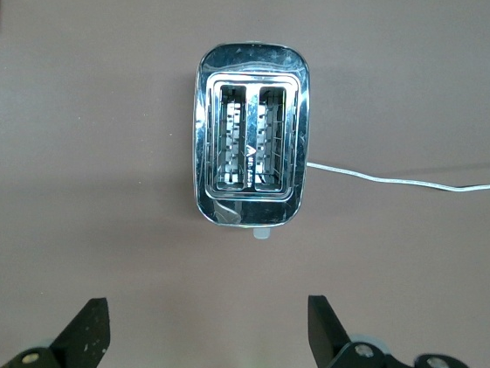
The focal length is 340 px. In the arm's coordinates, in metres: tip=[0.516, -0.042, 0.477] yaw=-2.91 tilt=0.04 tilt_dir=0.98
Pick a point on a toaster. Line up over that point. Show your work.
Toaster: pixel (251, 148)
Spot straight below the gripper: (226, 192)
Error right in the image ≈ 0.033 m
Error up in the image ≈ 0.060 m
Image right, in the arm's axes = (cos(yaw), sin(yaw)) = (cos(-2.91), sin(-2.91)) = (-0.973, -0.230)
Image up, in the arm's axes = (-sin(yaw), cos(yaw)) = (0.230, -0.973)
Move = error right × image right + error up × image up = 0.033 × (-0.973, -0.230) + 0.060 × (0.230, -0.973) = (-0.018, -0.066) m
Target = tip + move = (0.516, -0.042) + (-0.018, -0.066) = (0.498, -0.108) m
Length of the move = √((-0.018)² + (-0.066)²) = 0.068 m
Already lined up (within 0.02 m)? 0.068 ≥ 0.02, so no
